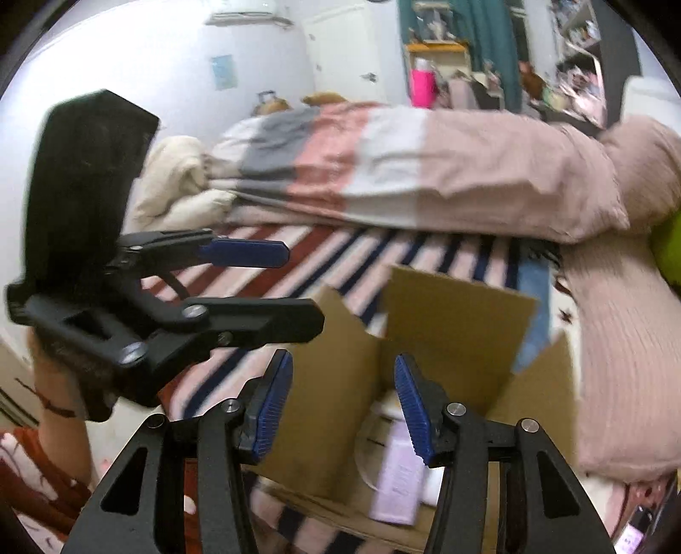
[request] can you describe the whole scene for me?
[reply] this is a bedroom with a bed covered in striped fabric, a rolled-up blanket and pink pillows. an open cardboard box sits in front of the camera's gripper, and someone's hand is holding another black gripper on the left. there's a door, a teal curtain and cluttered shelves in the background.
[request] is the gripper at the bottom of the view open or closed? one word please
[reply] open
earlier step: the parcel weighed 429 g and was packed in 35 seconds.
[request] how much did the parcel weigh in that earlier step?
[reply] it weighed 429 g.
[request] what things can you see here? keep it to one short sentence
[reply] an open cardboard box with a few items in it, a bed with striped covers, pillows, a second gripper, a door and some shelves.
[request] Find the distance between pixel [270, 423] and the camera. Use a full sentence.
[reply] The image puts pixel [270, 423] at a depth of 8.2 cm.
